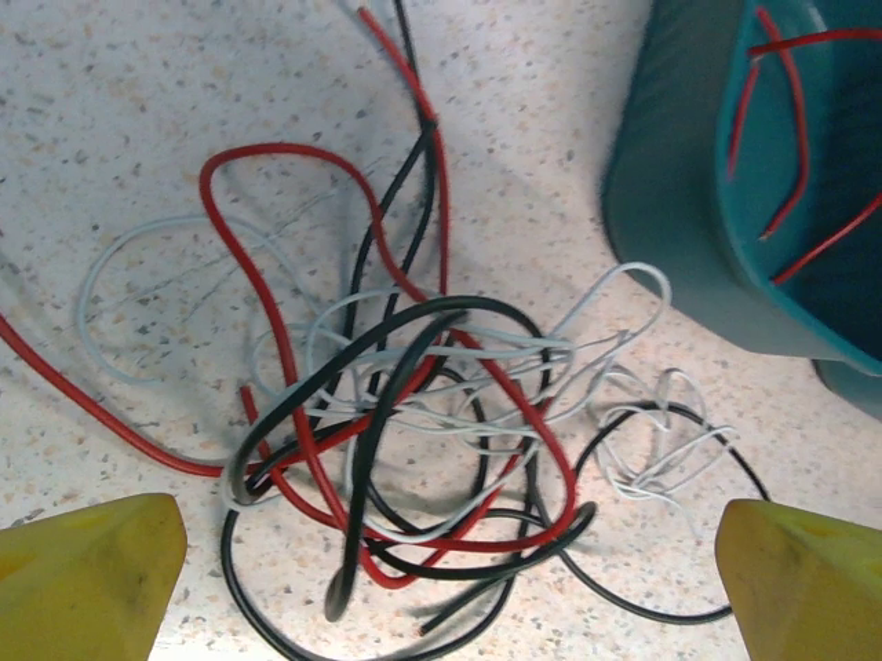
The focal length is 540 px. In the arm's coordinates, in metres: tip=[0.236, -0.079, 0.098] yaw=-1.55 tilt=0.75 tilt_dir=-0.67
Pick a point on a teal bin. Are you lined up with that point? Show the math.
Teal bin: at (681, 216)
Where the gripper would land, going straight down: (334, 469)
Gap right in the image ≈ 0.120 m
Gap up in the image ≈ 0.083 m
Image right, in the arm's axes = (cos(yaw), sin(yaw)) = (cos(-1.55), sin(-1.55)) = (0.021, -1.000)
Image up, in the arm's axes = (-sin(yaw), cos(yaw)) = (1.000, 0.021)
Move = gap right * image right + gap up * image up = 0.120 * (0.021, -1.000) + 0.083 * (1.000, 0.021) = (0.086, -0.118) m
Goal = tip + move = (0.236, -0.079) + (0.086, -0.118) = (0.322, -0.197) m
Length of the move = sqrt(0.086^2 + (-0.118)^2) = 0.146 m
Lined up (within 0.02 m)? 0.146 >= 0.02, so no
